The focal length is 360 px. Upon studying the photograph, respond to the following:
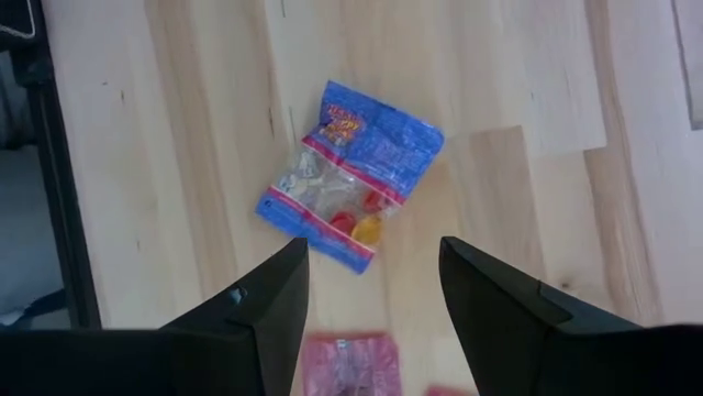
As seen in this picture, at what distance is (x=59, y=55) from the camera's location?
222 millimetres

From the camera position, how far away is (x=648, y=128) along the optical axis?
0.635 feet

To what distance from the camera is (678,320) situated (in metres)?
0.196

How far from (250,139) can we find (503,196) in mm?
151

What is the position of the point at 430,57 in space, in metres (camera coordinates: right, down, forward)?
(0.045, -0.079, 0.203)

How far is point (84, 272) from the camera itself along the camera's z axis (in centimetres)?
22.5

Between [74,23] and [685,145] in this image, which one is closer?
[685,145]

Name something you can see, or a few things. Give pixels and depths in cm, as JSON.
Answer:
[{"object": "purple-blue wrapped packet", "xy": [349, 173], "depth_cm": 20.0}]

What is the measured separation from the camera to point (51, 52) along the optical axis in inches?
8.74

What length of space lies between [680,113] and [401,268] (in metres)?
0.174

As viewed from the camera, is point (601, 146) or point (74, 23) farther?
point (74, 23)

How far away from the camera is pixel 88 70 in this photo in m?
0.220

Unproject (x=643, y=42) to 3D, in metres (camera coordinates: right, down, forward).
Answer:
(0.159, -0.084, 0.192)

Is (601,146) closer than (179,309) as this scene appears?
Yes

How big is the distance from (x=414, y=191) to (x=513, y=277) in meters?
0.130

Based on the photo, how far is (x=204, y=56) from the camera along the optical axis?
0.701 feet

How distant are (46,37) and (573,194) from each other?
33.1cm

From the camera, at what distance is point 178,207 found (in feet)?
0.719
